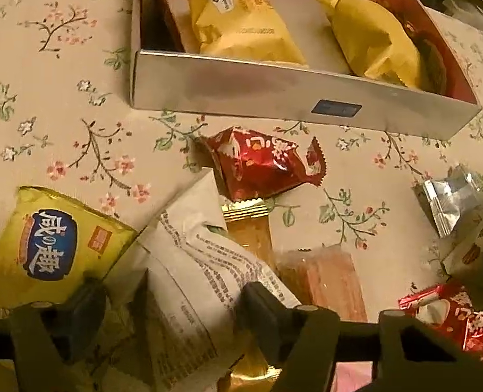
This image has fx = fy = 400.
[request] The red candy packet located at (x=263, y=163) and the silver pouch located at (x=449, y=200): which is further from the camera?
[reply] silver pouch
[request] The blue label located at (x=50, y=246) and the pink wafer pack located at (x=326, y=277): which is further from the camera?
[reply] pink wafer pack
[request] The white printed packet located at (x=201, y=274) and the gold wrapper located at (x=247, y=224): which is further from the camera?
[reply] gold wrapper
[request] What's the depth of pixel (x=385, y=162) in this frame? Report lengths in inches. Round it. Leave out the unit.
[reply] 10
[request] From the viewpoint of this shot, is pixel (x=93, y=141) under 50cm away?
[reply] Yes
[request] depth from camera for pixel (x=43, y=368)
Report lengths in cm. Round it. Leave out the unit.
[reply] 6
